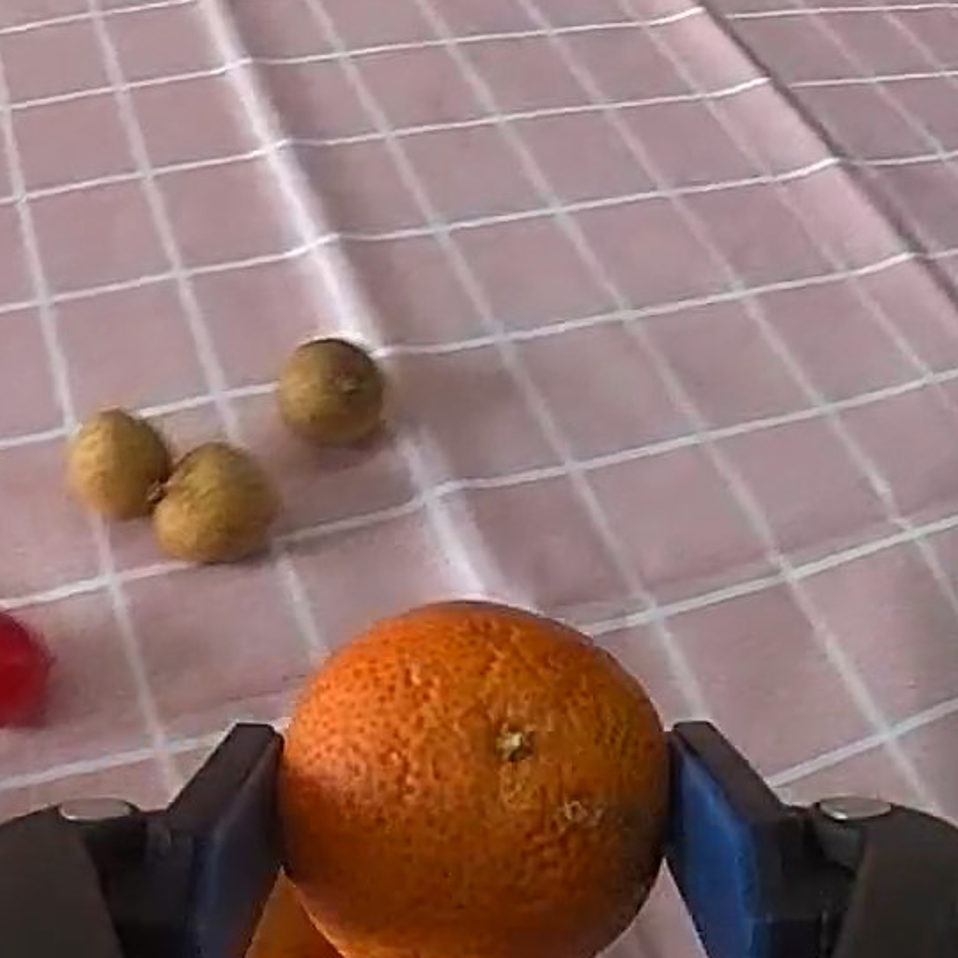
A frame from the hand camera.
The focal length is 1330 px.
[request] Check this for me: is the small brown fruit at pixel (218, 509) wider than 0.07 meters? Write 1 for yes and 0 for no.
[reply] 0
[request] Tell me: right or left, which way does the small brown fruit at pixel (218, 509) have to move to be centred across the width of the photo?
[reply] right
